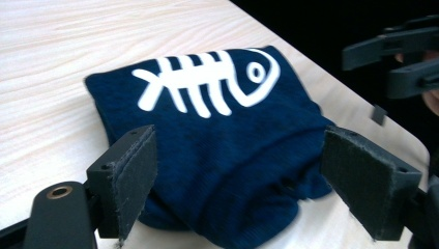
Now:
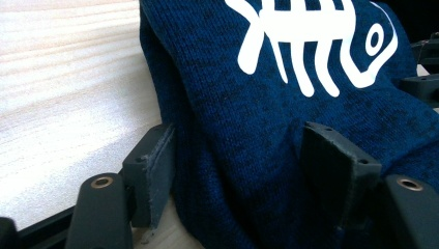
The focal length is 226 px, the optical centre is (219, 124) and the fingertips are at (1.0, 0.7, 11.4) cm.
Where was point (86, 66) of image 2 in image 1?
[61, 126]
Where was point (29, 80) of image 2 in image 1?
[25, 140]
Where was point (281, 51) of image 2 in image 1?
[180, 94]
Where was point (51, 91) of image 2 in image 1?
[39, 144]
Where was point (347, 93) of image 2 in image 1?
[237, 111]
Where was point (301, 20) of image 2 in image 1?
[190, 73]
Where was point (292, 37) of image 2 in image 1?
[186, 84]
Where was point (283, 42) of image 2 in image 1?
[181, 88]
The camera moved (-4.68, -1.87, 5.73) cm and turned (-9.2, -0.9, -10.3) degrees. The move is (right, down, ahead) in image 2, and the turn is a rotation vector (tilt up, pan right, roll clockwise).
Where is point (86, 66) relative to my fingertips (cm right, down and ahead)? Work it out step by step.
Same point in image 1: (61, 126)
Lens distortion: small
Without the rotation = (61, 126) rotated by (9.2, 0.9, 10.3) degrees = (68, 61)
Disparity in x = 68 - 86 = -18 px
Pixels from centre = 68 - 219 = -151 px
Depth = (focal length · move right - pixels from centre · move ahead) / disparity = (226 · (-4.68) - (-151) · 5.73) / (-18) = (-1057.68 - (-865.23)) / (-18) = -192.45 / (-18) = 10.7 cm
Right of the camera = (x - centre x) · depth / focal length = (86 - 219) · 10.7 / 226 = -6.3 cm
Down from the camera = (y - centre y) · depth / focal length = (66 - 124) · 10.7 / 226 = -2.7 cm
Offset = (right, down, depth) - fingertips = (-6.3, -2.7, 10.7) - (1.0, 0.7, 11.4) = (-7.3, -3.4, -0.7) cm
Between the fingers? no
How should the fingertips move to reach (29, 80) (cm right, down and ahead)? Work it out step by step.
Same point in image 1: (25, 140)
Lens distortion: small
Without the rotation = (25, 140) rotated by (9.2, 0.9, 10.3) degrees = (32, 69)
Disparity in y = 69 - 80 = -11 px
Pixels from centre = 69 - 124 = -55 px
Depth = (focal length · move down - pixels from centre · move ahead) / disparity = (226 · (-1.87) - (-55) · 5.73) / (-11) = (-422.62 - (-315.15)) / (-11) = -107.47 / (-11) = 9.8 cm
Right of the camera = (x - centre x) · depth / focal length = (29 - 219) · 9.8 / 226 = -8.2 cm
Down from the camera = (y - centre y) · depth / focal length = (80 - 124) · 9.8 / 226 = -1.9 cm
Offset = (right, down, depth) - fingertips = (-8.2, -1.9, 9.8) - (1.0, 0.7, 11.4) = (-9.2, -2.6, -1.6) cm
Between the fingers? no
